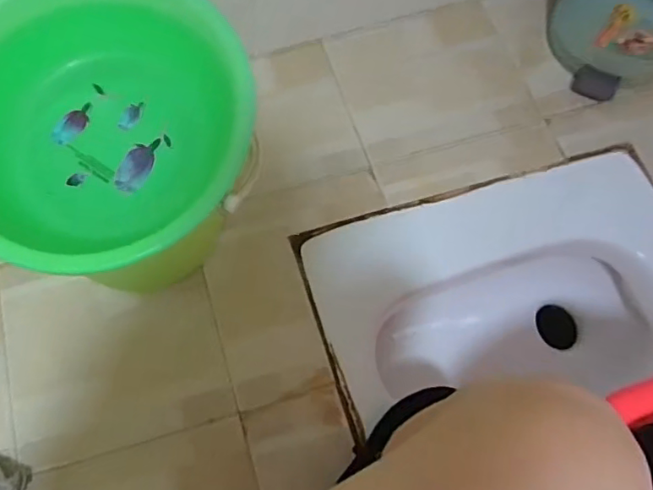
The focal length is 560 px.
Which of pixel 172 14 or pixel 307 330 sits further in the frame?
pixel 307 330

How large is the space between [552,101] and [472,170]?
0.203m

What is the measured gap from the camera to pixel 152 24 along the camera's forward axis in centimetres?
68.5

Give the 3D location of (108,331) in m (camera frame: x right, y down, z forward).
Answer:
(-0.320, 0.125, 0.795)

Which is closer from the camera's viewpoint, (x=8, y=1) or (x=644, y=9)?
(x=8, y=1)

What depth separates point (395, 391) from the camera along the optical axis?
2.831 ft

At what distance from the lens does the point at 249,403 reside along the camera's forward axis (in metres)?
0.784

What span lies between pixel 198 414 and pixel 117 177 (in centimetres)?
34.6

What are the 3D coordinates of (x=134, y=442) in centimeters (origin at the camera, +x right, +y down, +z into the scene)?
(-26.5, 26.6, 76.0)

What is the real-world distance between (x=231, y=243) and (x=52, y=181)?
28.1cm

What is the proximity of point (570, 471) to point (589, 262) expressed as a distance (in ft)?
2.356

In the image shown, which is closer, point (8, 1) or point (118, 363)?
point (8, 1)

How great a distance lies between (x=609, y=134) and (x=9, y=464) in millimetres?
1037

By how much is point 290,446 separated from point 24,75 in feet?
1.900

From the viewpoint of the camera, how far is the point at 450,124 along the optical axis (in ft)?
3.107

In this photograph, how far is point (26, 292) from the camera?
785 millimetres

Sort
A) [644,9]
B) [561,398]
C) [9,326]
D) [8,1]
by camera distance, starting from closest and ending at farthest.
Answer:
[561,398], [8,1], [9,326], [644,9]

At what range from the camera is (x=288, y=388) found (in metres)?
0.794

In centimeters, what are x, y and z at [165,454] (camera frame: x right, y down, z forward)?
(-22.1, 27.9, 75.8)

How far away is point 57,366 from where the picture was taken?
77.0cm

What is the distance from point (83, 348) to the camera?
78.4 cm

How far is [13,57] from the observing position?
0.593 meters

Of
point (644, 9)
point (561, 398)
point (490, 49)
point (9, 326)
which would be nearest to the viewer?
point (561, 398)
